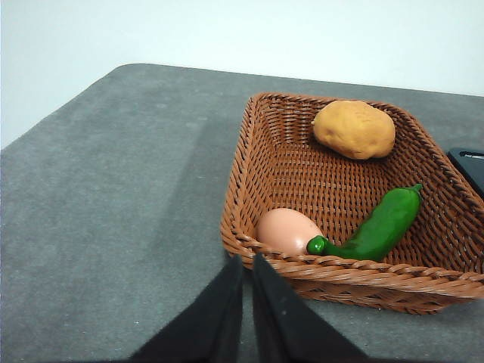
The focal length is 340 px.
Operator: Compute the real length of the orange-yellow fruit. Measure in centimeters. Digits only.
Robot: 9.1
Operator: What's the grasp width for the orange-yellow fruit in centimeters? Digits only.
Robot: 6.3
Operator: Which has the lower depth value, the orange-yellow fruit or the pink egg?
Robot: pink egg
